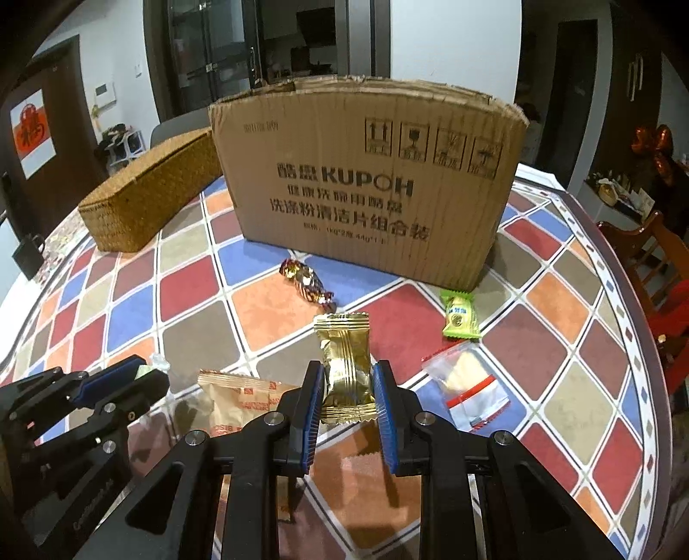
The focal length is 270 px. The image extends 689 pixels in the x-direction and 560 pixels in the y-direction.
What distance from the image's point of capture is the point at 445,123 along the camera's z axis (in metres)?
0.117

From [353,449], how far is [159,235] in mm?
359

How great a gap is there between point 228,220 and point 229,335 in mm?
177

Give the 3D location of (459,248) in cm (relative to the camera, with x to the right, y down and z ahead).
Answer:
(8.0, -3.5, 17.9)

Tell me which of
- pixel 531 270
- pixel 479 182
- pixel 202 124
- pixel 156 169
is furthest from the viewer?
pixel 202 124

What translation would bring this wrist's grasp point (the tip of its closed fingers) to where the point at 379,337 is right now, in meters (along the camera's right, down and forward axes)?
(0.021, -0.007, 0.062)

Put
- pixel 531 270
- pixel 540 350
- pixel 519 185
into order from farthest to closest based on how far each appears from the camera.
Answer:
pixel 519 185 > pixel 531 270 > pixel 540 350

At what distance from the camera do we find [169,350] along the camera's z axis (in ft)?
0.602

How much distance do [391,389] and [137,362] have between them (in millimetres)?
153

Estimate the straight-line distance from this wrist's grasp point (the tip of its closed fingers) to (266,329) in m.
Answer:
0.094

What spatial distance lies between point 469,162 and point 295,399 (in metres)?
0.151

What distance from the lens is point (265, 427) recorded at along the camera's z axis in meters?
0.073

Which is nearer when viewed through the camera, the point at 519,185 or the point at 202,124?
the point at 519,185

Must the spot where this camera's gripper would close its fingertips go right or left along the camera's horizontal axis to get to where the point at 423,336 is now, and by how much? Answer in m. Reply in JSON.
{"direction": "right", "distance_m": 0.054}

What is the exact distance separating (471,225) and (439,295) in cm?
7.2

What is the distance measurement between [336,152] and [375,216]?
55mm

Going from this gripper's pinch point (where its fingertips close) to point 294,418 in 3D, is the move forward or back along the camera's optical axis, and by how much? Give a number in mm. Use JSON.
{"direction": "back", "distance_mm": 49}

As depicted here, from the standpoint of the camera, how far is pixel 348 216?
197mm

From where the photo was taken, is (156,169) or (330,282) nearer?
(330,282)

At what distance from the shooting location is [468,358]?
16.5 cm

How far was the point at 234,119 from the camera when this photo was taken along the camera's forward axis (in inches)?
6.13

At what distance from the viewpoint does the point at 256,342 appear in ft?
0.623

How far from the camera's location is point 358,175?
6.49 inches

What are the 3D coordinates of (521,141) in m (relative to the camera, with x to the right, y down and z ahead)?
(0.097, -0.087, 0.106)

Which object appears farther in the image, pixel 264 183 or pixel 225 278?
pixel 225 278

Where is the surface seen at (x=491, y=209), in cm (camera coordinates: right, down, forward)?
(9.1, -5.5, 14.5)

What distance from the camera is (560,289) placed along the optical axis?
0.706 ft
